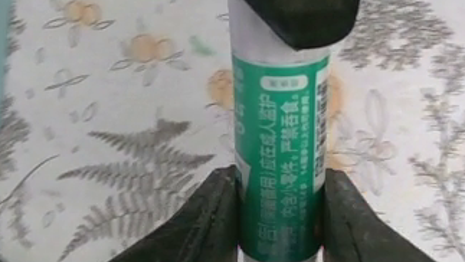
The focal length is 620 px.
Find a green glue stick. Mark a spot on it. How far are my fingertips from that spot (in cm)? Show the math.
Where the fingertips would meet: pixel (280, 184), depth ≈ 14.9 cm
Green glue stick: pixel (280, 74), depth ≈ 11.3 cm
Ahead = object depth - fingertip depth = 11.3 - 14.9 = -3.6 cm
Right of the fingertips ≈ 0.0 cm
Down from the fingertips ≈ -2.5 cm
Distance = √(ahead² + right² + down²) = √((-3.6)² + 0.0² + (-2.5)²) = 4.4 cm
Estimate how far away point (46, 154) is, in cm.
30.3
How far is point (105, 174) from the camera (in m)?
0.302
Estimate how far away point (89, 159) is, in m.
0.302
